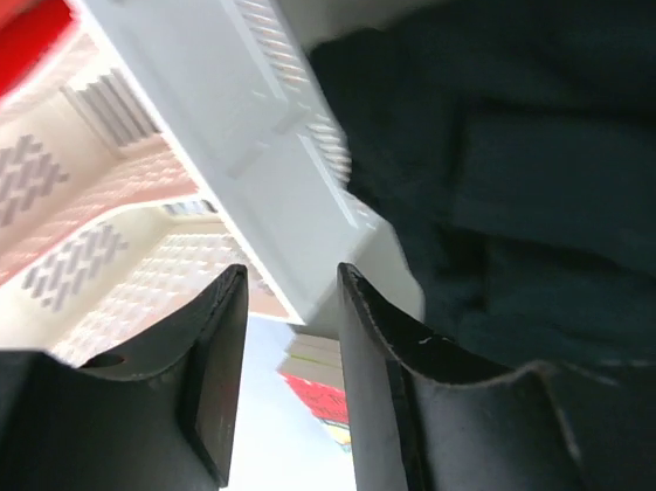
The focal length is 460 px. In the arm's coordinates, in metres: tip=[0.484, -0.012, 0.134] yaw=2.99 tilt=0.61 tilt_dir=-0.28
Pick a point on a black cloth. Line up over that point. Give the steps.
Black cloth: at (496, 113)
Spot straight below the gripper: (401, 147)
Error right in the picture ≈ 0.031 m
Error up in the picture ≈ 0.023 m
Picture right, in the arm's axes = (cos(yaw), sin(yaw)) = (cos(2.99), sin(2.99)) = (-0.989, 0.151)
Picture up, in the arm's axes = (-sin(yaw), cos(yaw)) = (-0.151, -0.989)
Move = error right × picture right + error up × picture up = 0.031 × (-0.989, 0.151) + 0.023 × (-0.151, -0.989) = (-0.034, -0.018) m
New position = tip + move = (0.484, -0.012) + (-0.034, -0.018) = (0.450, -0.030) m
Length of the move = √((-0.034)² + (-0.018)²) = 0.038 m
Lined up to begin with (within 0.02 m)? 0.038 ≥ 0.02, so no
